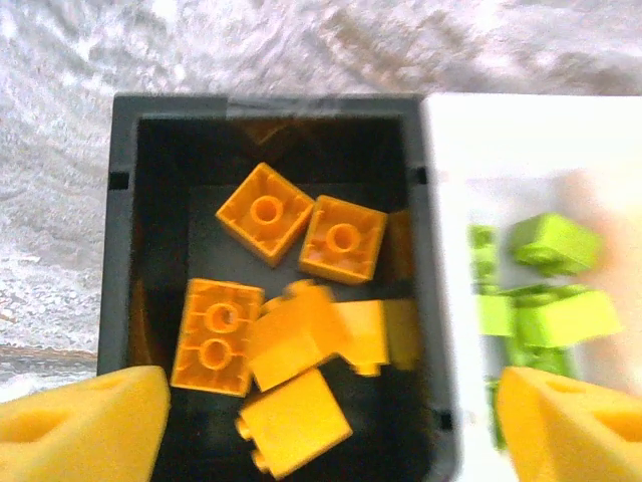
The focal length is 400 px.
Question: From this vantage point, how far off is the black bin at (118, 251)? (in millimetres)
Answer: 135mm.

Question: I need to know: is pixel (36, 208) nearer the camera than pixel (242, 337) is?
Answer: No.

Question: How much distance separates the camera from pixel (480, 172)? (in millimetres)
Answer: 221mm.

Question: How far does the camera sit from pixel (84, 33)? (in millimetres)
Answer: 233mm.

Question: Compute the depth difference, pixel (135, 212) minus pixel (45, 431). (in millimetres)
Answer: 70mm.

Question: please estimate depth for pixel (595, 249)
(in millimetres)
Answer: 202mm.

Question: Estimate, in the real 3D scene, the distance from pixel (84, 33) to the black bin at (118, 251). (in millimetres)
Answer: 176mm.

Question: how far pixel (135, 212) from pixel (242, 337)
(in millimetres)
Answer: 73mm.

